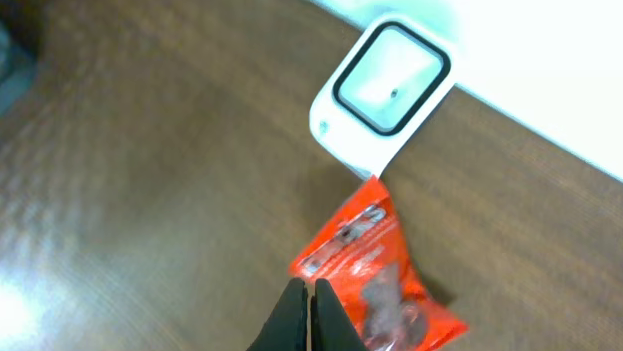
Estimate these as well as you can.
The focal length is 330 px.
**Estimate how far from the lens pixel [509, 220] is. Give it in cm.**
Looks like 30.9 cm.

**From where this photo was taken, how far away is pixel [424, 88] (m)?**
0.270 m.

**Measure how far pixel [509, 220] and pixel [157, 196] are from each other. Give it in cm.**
Approximately 36.5 cm.

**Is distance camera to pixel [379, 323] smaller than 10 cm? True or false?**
false

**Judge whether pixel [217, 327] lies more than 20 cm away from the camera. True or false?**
true

